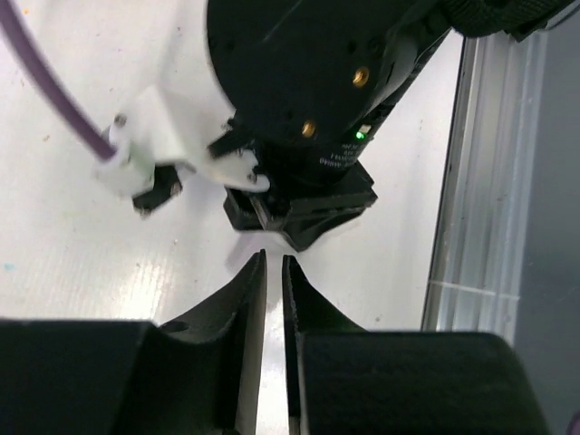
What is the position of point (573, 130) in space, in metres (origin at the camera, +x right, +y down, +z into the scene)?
(0.327, -0.103, 0.403)

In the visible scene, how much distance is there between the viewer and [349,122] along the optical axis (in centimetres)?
9.7

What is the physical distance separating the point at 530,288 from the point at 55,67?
0.492 m

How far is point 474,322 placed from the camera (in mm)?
348

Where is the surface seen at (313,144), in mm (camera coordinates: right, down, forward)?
(7, -22, 105)

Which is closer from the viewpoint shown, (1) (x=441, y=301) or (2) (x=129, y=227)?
(2) (x=129, y=227)

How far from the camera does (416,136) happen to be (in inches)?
14.10

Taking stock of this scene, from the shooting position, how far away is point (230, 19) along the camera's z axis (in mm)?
99

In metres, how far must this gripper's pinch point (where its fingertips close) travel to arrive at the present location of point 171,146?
0.067

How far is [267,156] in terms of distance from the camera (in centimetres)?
19.7

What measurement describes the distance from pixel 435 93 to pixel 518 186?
13.4 cm

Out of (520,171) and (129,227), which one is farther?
(520,171)

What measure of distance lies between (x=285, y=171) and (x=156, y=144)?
71mm

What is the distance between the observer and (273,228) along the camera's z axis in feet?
0.627

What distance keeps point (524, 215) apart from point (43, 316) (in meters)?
0.459

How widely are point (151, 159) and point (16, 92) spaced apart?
0.215 m

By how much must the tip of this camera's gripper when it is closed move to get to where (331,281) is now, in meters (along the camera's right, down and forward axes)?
(0.045, 0.038, 0.174)

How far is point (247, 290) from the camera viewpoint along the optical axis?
0.101 meters

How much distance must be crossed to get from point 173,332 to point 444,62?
0.408 metres

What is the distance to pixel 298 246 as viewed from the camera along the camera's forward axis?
0.289m

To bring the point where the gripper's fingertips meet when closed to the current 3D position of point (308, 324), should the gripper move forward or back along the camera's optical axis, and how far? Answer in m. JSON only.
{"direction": "back", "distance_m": 0.071}

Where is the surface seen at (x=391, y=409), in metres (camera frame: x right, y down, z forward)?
(0.009, 0.016, 0.030)

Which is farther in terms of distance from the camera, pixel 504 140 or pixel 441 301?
pixel 504 140

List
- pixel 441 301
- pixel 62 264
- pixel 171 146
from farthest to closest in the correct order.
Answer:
pixel 441 301 → pixel 62 264 → pixel 171 146

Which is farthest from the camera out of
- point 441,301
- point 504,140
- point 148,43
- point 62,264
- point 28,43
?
point 504,140

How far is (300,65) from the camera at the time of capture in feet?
0.308

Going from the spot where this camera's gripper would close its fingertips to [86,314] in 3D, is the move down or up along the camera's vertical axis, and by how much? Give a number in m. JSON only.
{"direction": "down", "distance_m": 0.056}
